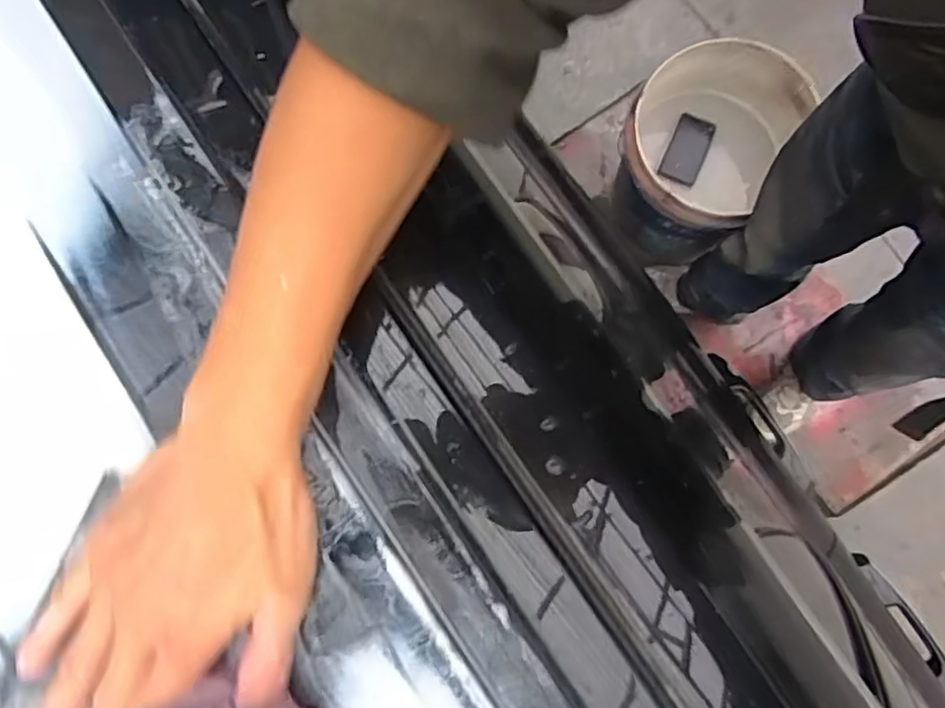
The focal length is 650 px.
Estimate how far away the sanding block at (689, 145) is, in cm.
118.7
